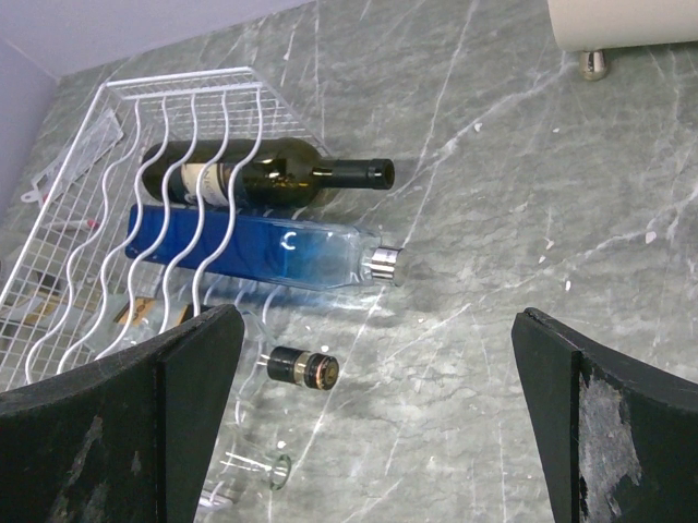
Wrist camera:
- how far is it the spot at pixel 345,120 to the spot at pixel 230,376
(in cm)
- ~45.2 cm
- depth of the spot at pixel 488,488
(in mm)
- Roughly 349 mm.
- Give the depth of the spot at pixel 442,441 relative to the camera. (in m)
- Roughly 0.376 m.
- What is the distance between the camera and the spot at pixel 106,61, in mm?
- That's 848 mm.
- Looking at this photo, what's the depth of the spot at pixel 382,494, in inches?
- Roughly 15.1 in from the viewpoint.
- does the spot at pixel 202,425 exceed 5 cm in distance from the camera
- yes
